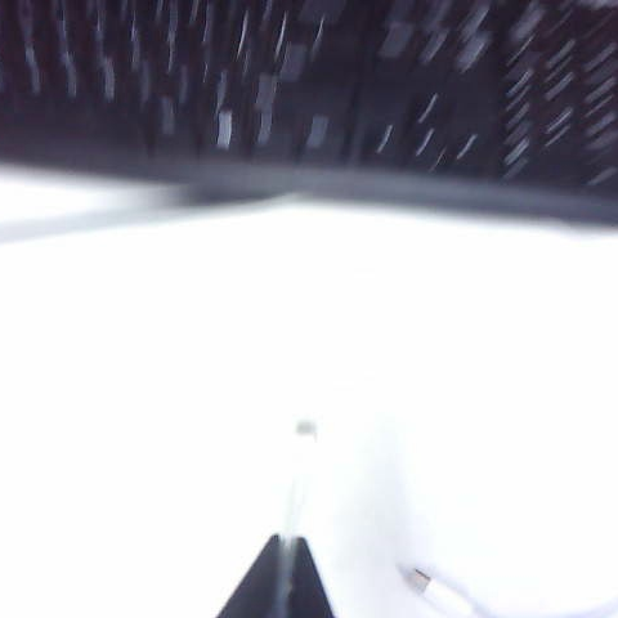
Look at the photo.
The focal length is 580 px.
<question>Aligning with the black keyboard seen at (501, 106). Lateral correction? Vertical correction (mm)? A rough figure will do. Number only. Use signs: + is right and up.</question>
<answer>(+81, +30)</answer>
<question>What distance along the pointing axis separates the jaws from the black keyboard (mm)? A rough figure will do. Number only.</question>
<answer>225</answer>
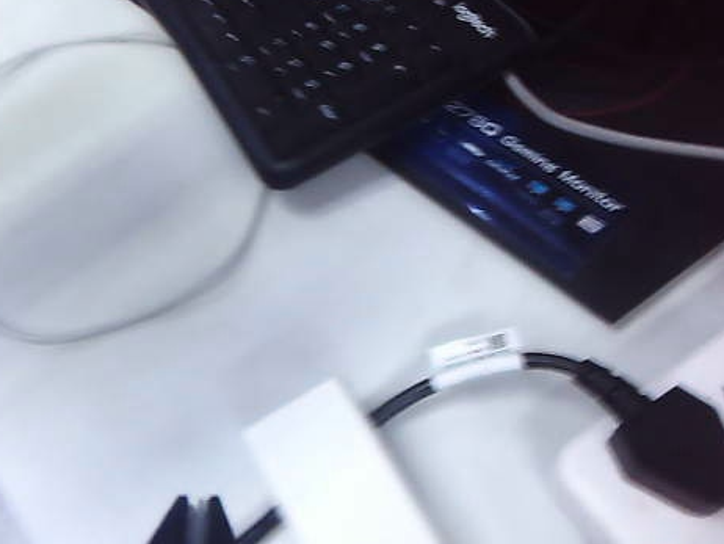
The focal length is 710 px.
<question>What distance along the pointing axis separates the jaws from the keyboard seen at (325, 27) (mm)? A rough figure will do. Number only.</question>
<answer>320</answer>
